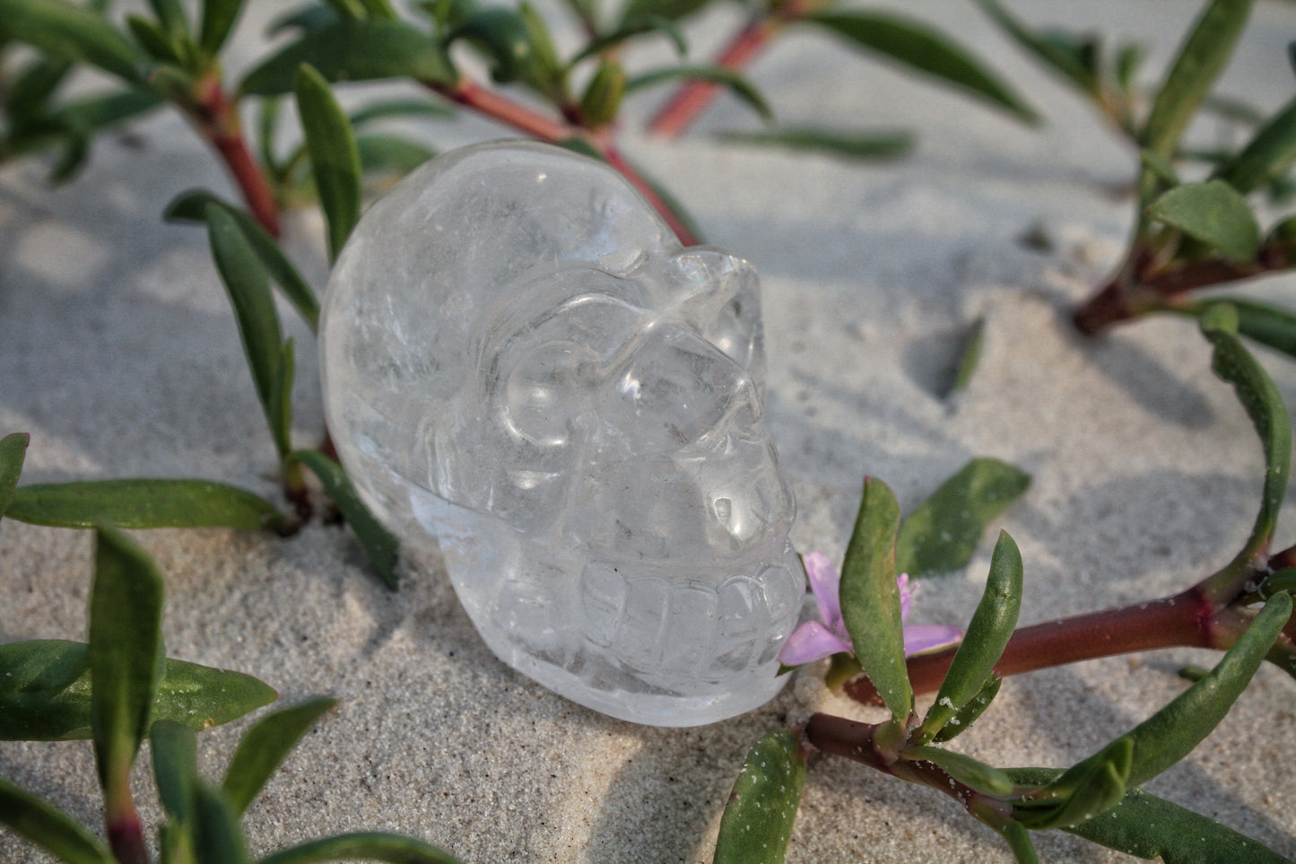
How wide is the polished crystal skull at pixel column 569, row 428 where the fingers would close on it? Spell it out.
four centimetres
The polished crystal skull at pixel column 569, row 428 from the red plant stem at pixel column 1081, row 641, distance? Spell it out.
five centimetres
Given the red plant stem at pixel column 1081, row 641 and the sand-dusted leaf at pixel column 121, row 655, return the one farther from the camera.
the red plant stem
